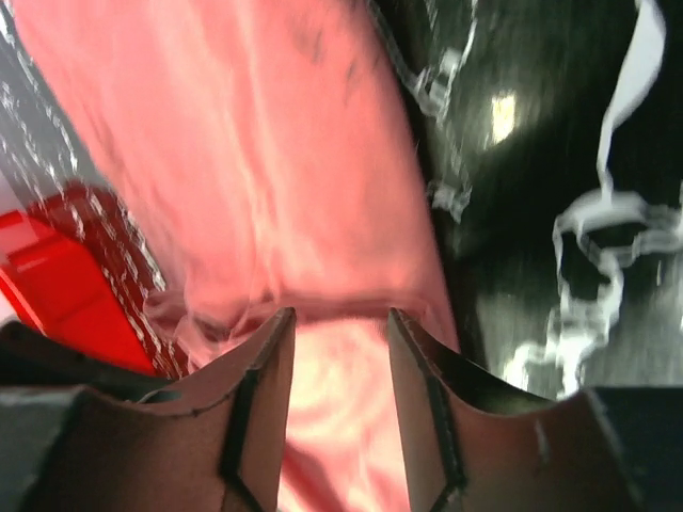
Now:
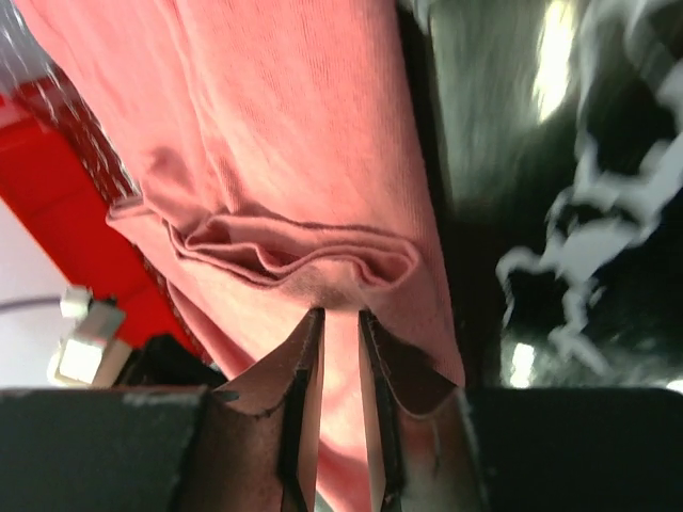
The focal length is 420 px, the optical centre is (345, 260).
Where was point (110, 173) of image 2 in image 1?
[138, 281]
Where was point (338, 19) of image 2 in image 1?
[400, 208]
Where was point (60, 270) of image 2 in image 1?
hidden
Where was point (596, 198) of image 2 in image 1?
[574, 315]
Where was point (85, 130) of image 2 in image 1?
[120, 246]
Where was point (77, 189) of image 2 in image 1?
[96, 295]
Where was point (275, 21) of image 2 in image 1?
[351, 203]
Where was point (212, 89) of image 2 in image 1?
[290, 237]
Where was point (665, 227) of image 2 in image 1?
[617, 331]
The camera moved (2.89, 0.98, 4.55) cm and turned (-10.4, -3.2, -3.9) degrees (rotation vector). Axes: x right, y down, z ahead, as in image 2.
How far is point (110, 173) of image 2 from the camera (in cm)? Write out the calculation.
Match in image 1: (138, 281)
Lens distortion: small
Corrected for the turn = (138, 281) rotated by (10.4, 3.2, 3.9) degrees = (166, 192)
Disparity in x = 166 − 110 = 56 px
Pixels from centre = 166 − 345 = -179 px
Depth = (focal length × move right − pixels from centre × move ahead) / disparity = (420 × 2.89 − (-179) × 4.55) / 56 = (1213.8 − (-814.45)) / 56 = 2028.25 / 56 = 36.2 cm
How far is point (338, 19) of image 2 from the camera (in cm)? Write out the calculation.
Match in image 1: (400, 208)
Lens distortion: small
Corrected for the turn = (400, 208) rotated by (10.4, 3.2, 3.9) degrees = (433, 132)
Disparity in y = 132 − 19 = 113 px
Pixels from centre = 132 − 260 = -128 px
Depth = (focal length × move down − pixels from centre × move ahead) / disparity = (420 × 0.98 − (-128) × 4.55) / 113 = (411.6 − (-582.4)) / 113 = 994 / 113 = 8.8 cm
